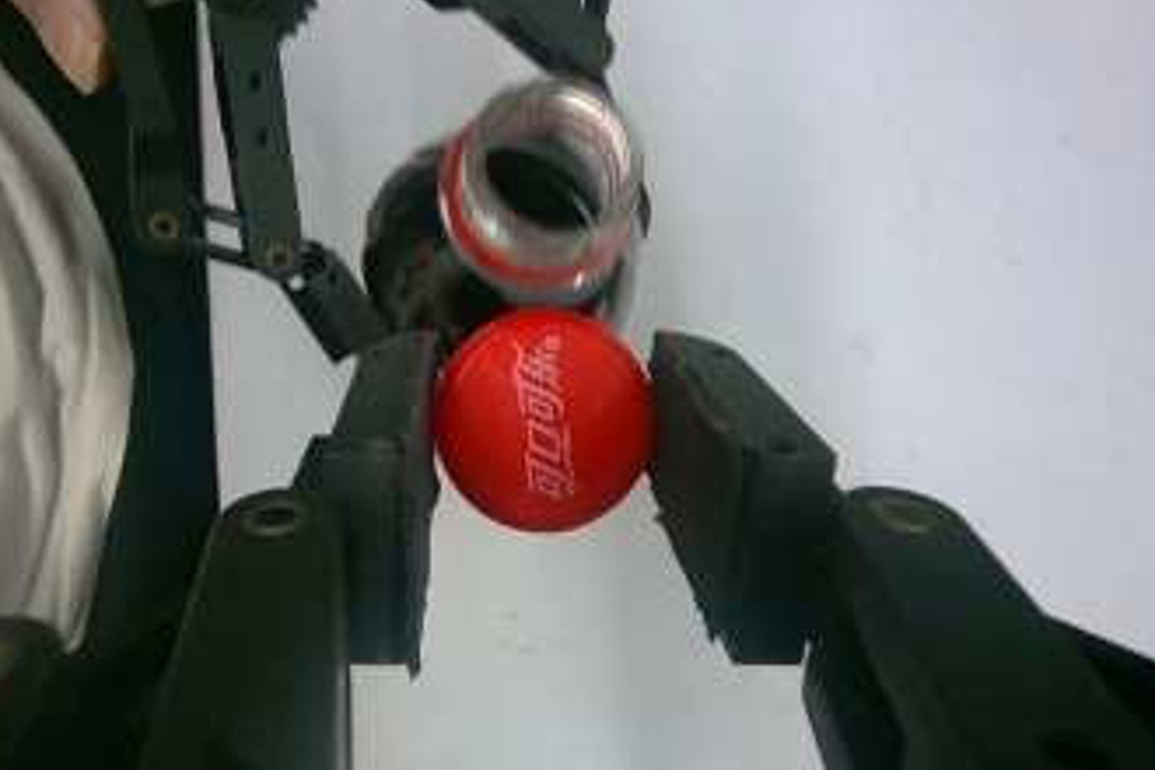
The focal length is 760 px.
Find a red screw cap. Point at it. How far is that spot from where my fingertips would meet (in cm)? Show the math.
Where the fingertips would meet: pixel (533, 407), depth ≈ 11.2 cm
Red screw cap: pixel (540, 421), depth ≈ 10.0 cm
Forward = object depth - fingertip depth = 10.0 - 11.2 = -1.2 cm
Right of the fingertips ≈ 0.0 cm
Down from the fingertips ≈ 0.1 cm
Total distance = √(forward² + right² + down²) = √((-1.2)² + 0.0² + 0.1²) = 1.2 cm
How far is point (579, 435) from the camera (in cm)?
10.0
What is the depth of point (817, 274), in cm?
33.0
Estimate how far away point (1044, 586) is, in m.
0.32
